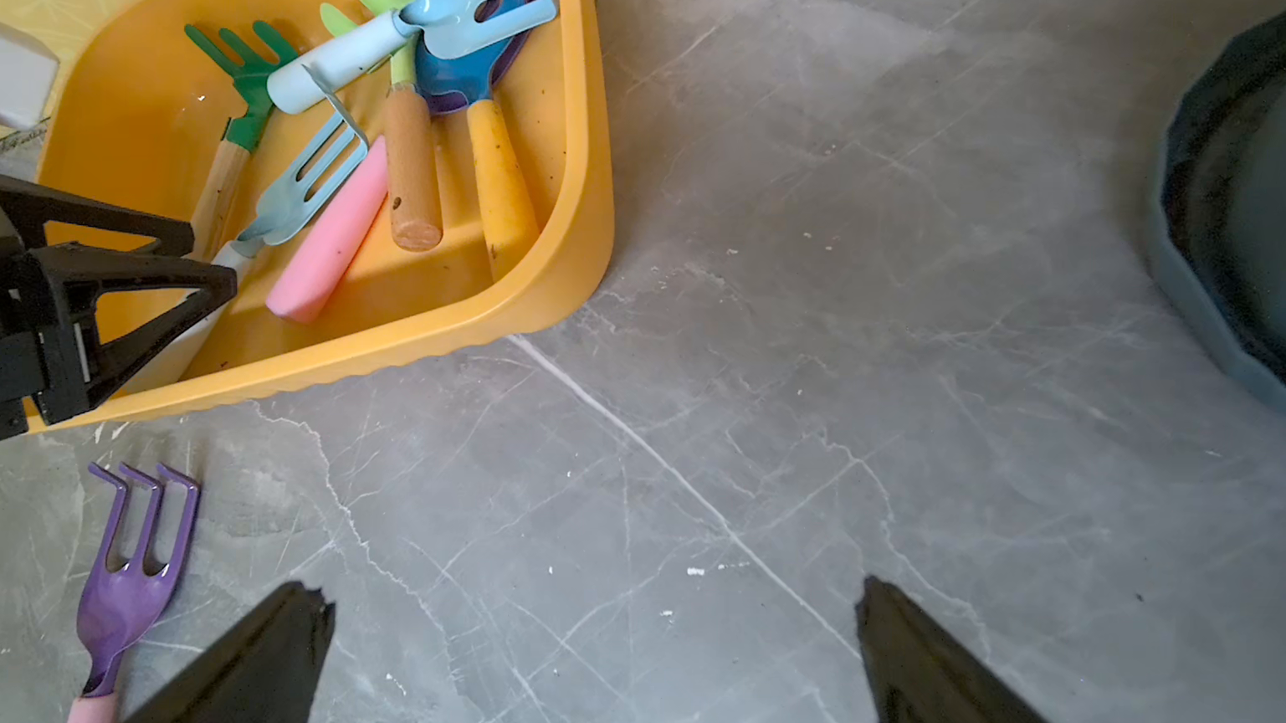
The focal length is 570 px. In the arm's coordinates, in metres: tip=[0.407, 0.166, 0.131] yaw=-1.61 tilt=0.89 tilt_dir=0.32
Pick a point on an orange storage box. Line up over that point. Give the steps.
Orange storage box: pixel (147, 101)
Where the gripper would land: (713, 562)
Offset right in the image ~ -0.349 m
Offset up in the image ~ 0.258 m
Image right, in the arm's axes = (cos(yaw), sin(yaw)) = (cos(-1.61), sin(-1.61)) = (-0.039, -0.999)
Image up, in the arm's axes = (-sin(yaw), cos(yaw)) = (0.999, -0.039)
Move = offset right * image right + offset up * image up = -0.349 * (-0.039, -0.999) + 0.258 * (0.999, -0.039) = (0.271, 0.339) m
Goal = tip + move = (0.407, 0.166) + (0.271, 0.339) = (0.678, 0.505) m
Distance to move = sqrt(0.271**2 + 0.339**2) = 0.434 m
Lined up to begin with (within 0.02 m)? 0.434 >= 0.02, so no
